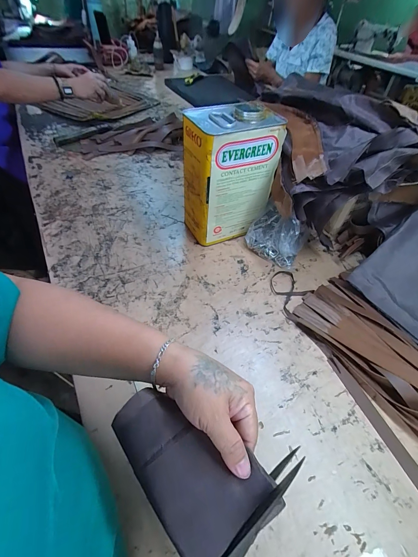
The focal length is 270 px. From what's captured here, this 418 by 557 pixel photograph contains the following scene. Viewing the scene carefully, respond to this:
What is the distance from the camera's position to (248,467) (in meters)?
0.213

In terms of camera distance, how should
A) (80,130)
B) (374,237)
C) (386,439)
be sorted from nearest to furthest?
(386,439), (374,237), (80,130)

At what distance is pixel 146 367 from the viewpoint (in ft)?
0.773

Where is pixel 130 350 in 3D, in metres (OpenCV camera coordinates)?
(-0.071, 0.065, 0.241)

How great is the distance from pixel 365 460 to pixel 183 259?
16.54 inches

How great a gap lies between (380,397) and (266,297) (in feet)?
0.735

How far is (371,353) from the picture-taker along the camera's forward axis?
40.7 cm

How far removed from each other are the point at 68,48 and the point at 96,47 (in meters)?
0.266

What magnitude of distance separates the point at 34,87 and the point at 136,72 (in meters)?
0.671

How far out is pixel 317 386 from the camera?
392mm

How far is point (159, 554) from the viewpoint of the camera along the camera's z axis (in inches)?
10.64

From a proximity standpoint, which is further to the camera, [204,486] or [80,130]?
[80,130]

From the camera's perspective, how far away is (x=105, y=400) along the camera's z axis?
0.362m

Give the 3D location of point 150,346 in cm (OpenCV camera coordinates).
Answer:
(-5.3, 6.2, 24.2)

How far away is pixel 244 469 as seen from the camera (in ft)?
0.696

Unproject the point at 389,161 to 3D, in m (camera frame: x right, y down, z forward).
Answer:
(0.271, -0.176, 0.398)

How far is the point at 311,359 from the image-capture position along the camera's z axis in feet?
1.372

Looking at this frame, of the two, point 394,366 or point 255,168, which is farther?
point 255,168

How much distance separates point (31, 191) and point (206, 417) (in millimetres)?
701

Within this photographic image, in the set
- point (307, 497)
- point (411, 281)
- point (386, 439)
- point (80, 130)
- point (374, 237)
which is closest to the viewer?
point (307, 497)

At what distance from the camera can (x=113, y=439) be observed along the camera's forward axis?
1.098 ft

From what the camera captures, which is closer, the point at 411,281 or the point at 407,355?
the point at 407,355
